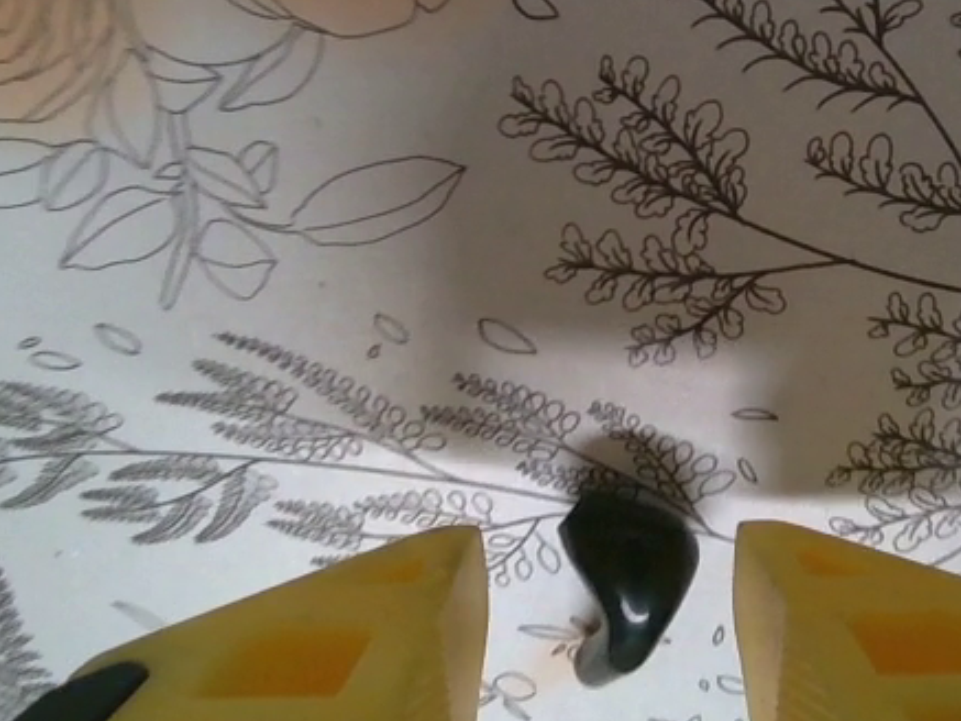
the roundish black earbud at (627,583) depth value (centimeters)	10.0
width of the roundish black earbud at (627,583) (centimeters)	1.4
